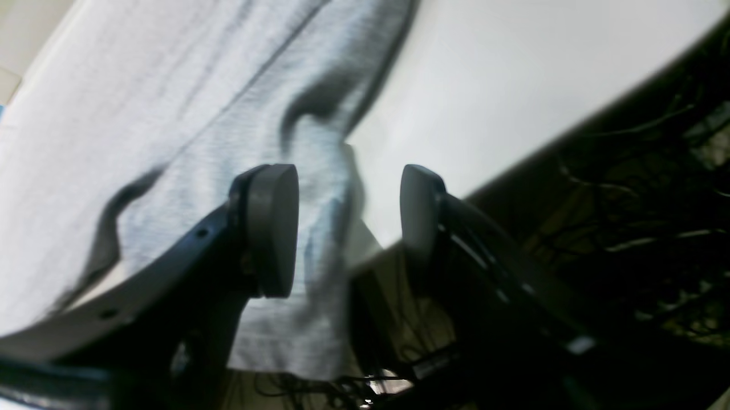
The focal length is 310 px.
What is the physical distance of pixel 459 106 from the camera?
12.7 cm

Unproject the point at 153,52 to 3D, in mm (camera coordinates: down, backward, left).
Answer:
(-147, -296, 202)

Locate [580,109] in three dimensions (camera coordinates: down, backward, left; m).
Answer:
(-0.033, -0.106, -0.074)

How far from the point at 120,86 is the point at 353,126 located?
11.45 inches

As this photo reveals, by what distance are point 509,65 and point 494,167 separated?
0.144ft

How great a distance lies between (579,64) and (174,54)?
0.303 m

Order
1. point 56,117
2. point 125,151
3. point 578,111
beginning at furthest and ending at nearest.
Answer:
point 56,117
point 125,151
point 578,111

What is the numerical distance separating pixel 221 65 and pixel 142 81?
114 mm

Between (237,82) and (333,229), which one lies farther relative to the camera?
(237,82)

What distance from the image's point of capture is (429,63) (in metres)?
0.142

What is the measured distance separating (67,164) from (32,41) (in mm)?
453

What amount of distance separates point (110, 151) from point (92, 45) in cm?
24.7

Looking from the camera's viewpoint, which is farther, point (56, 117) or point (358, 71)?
point (56, 117)

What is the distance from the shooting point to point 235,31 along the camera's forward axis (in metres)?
0.234

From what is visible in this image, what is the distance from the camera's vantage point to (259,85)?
7.82 inches

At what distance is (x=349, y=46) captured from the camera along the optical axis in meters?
0.164

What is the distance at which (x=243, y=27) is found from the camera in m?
0.230

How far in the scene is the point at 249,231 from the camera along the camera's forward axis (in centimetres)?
8.1

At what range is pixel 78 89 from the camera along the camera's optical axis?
1.178ft

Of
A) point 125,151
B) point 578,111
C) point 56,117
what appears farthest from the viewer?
point 56,117

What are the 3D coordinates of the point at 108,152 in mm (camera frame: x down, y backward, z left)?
(-45, -265, 220)

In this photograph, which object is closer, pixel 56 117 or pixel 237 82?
pixel 237 82

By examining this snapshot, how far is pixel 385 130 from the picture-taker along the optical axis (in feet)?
0.464
